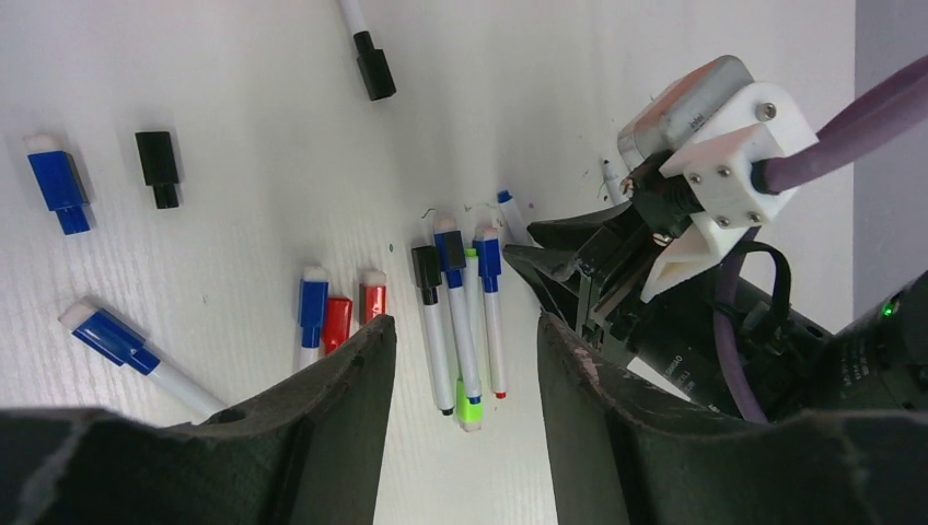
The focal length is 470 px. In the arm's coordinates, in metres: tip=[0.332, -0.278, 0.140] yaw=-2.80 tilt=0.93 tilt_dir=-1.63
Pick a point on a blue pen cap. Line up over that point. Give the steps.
Blue pen cap: at (91, 323)
Going straight down, the gripper lands at: (363, 288)
Gap right in the picture: about -0.118 m
Gap up in the picture: about -0.009 m
Picture right, in the arm's axes = (cos(yaw), sin(yaw)) = (cos(-2.80), sin(-2.80)) = (-0.942, -0.335)
Picture up, in the arm's axes = (-sin(yaw), cos(yaw)) = (0.335, -0.942)
Move = gap right * picture right + gap up * picture up = -0.118 * (-0.942, -0.335) + (-0.009) * (0.335, -0.942) = (0.108, 0.048) m
Target = tip + move = (0.332, -0.278) + (0.108, 0.048) = (0.440, -0.230) m
Length of the move = sqrt(0.108^2 + 0.048^2) = 0.118 m
Already lined up (within 0.02 m)? 0.118 >= 0.02, so no
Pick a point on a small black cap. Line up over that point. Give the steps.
Small black cap: at (372, 59)
Going straight down, the gripper lands at: (363, 288)
Gap right in the picture: about 0.004 m
Gap up in the picture: about 0.119 m
Picture right, in the arm's axes = (cos(yaw), sin(yaw)) = (cos(-2.80), sin(-2.80)) = (-0.942, -0.335)
Picture up, in the arm's axes = (-sin(yaw), cos(yaw)) = (0.335, -0.942)
Move = gap right * picture right + gap up * picture up = 0.004 * (-0.942, -0.335) + 0.119 * (0.335, -0.942) = (0.036, -0.113) m
Target = tip + move = (0.332, -0.278) + (0.036, -0.113) = (0.368, -0.391) m
Length of the move = sqrt(0.036^2 + (-0.113)^2) = 0.119 m
Already lined up (within 0.02 m)? 0.119 >= 0.02, so no
